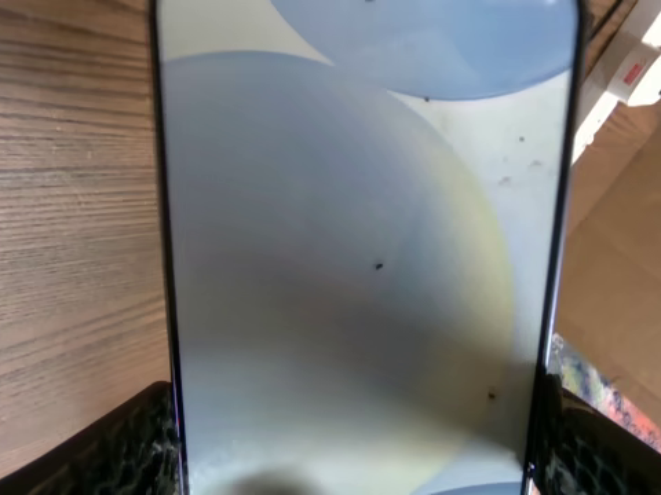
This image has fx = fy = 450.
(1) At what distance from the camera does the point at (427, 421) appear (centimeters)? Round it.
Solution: I'd estimate 9cm.
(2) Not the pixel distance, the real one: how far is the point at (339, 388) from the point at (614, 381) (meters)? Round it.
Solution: Just about 1.00m.
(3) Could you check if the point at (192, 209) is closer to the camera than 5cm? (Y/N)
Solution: N
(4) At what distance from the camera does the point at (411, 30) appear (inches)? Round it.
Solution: About 3in from the camera.
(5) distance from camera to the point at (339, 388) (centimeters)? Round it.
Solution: The depth is 9cm.
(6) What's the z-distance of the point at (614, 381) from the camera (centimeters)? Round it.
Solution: I'd say 86cm.
